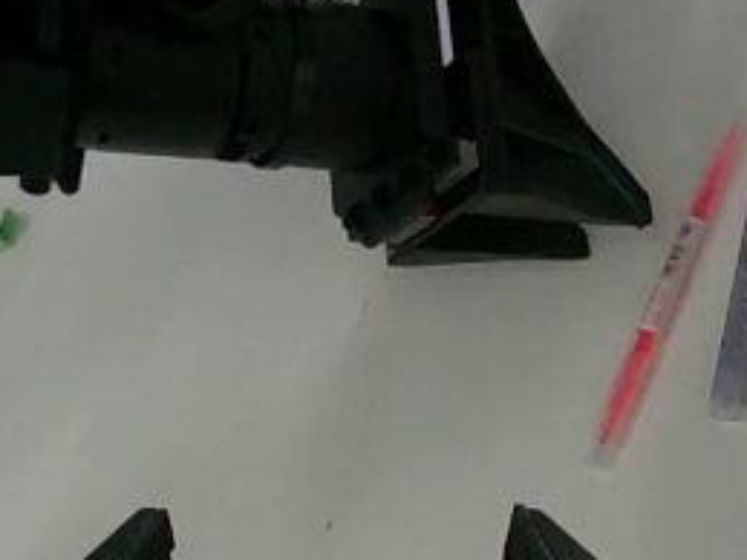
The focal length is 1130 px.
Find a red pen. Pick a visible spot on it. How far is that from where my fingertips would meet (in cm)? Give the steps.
Where the fingertips would meet: at (338, 536), depth ≈ 14.9 cm
Red pen: at (667, 295), depth ≈ 42.1 cm
Forward = object depth − fingertip depth = 42.1 − 14.9 = 27.2 cm
Right of the fingertips ≈ 12.0 cm
Down from the fingertips ≈ -5.1 cm
Total distance = √(forward² + right² + down²) = √(27.2² + 12.0² + (-5.1)²) = 30.2 cm
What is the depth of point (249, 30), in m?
0.349
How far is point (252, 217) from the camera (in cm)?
56.3
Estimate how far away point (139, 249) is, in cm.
60.0
